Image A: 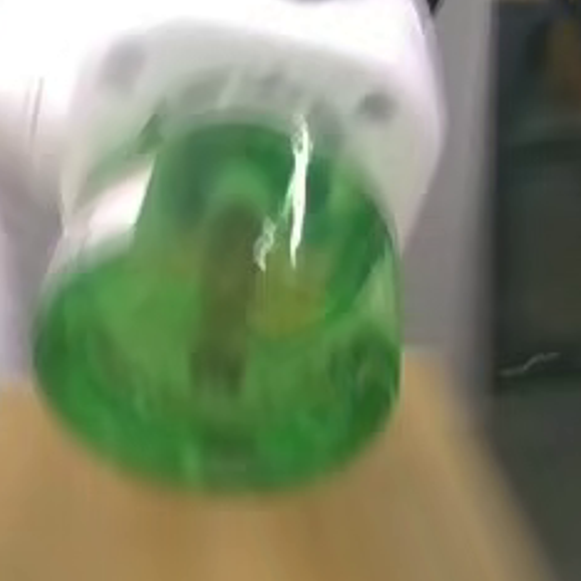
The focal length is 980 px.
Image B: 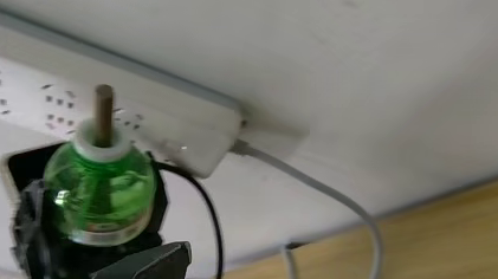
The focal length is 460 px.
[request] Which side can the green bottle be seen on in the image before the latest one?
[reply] left
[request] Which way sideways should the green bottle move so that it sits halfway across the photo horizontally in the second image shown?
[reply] right
